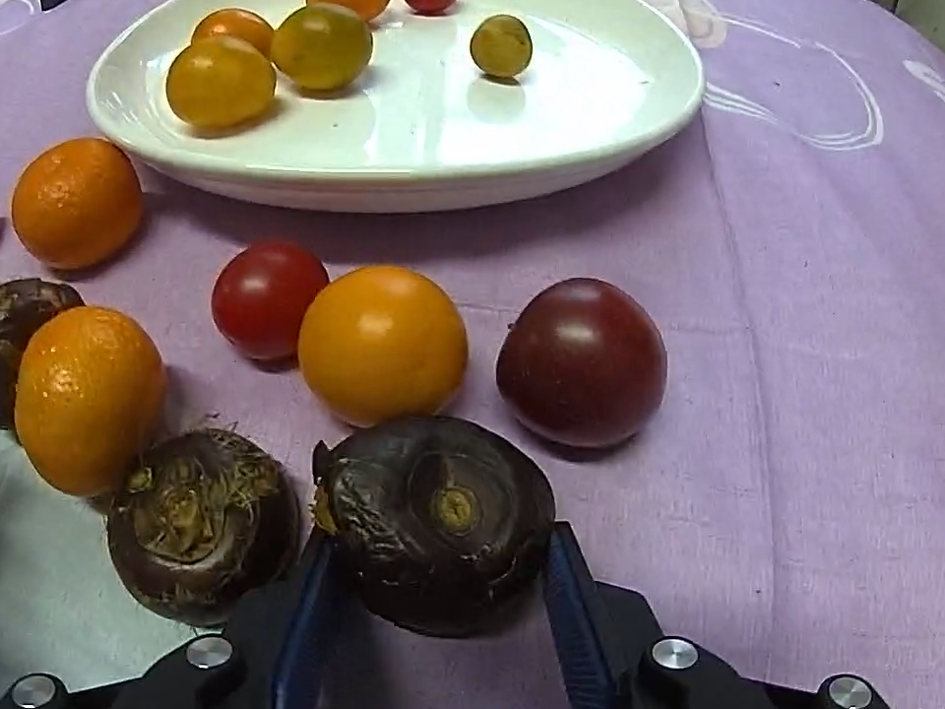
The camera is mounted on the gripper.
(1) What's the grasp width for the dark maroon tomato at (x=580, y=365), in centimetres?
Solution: Approximately 3.7 centimetres.
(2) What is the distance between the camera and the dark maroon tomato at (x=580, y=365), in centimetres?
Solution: Approximately 12.2 centimetres.
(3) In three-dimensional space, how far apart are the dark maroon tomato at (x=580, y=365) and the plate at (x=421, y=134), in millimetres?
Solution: Approximately 128 millimetres.
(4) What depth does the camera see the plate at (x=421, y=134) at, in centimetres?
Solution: Approximately 20.8 centimetres.
